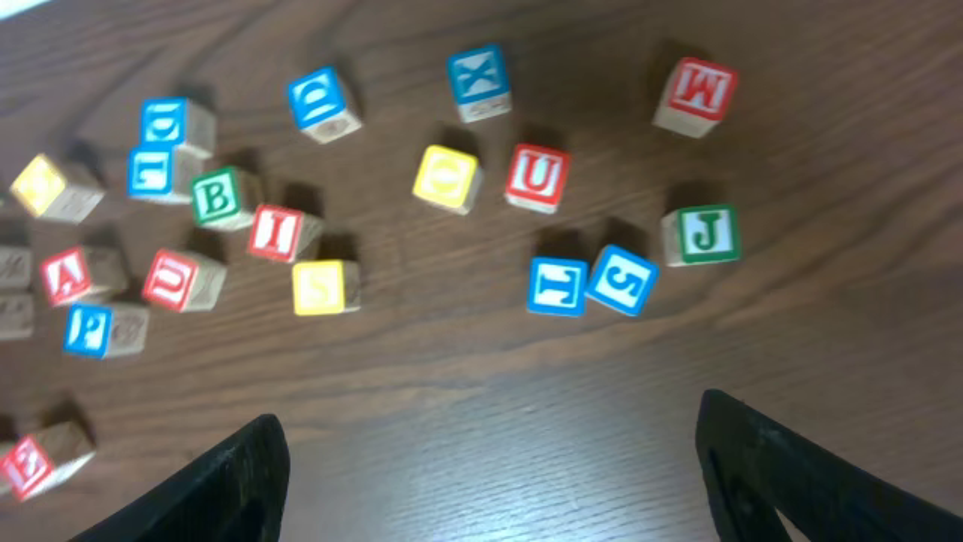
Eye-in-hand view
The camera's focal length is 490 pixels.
object width the blue-edged block at pixel (623, 273): 3.2 centimeters
